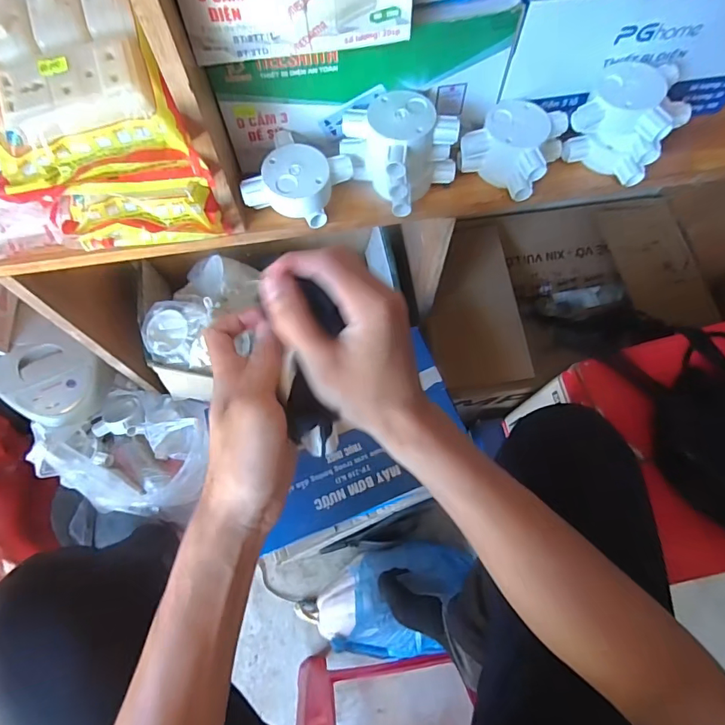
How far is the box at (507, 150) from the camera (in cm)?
49.3
